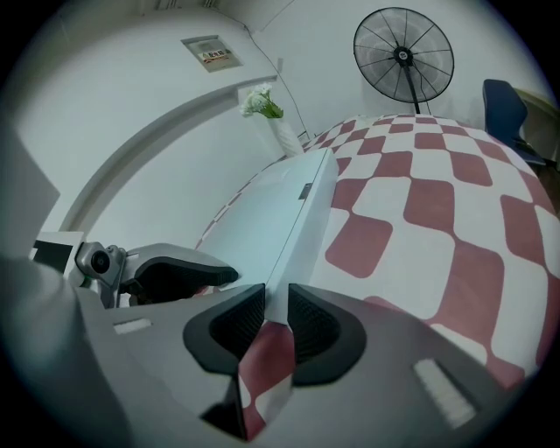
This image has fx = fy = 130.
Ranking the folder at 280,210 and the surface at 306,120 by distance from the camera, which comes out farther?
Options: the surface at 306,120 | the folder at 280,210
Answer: the surface at 306,120
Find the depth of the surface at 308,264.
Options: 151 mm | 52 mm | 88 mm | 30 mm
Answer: 151 mm
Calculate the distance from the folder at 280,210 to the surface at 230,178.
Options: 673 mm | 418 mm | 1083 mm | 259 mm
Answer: 1083 mm
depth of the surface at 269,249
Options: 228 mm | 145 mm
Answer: 145 mm
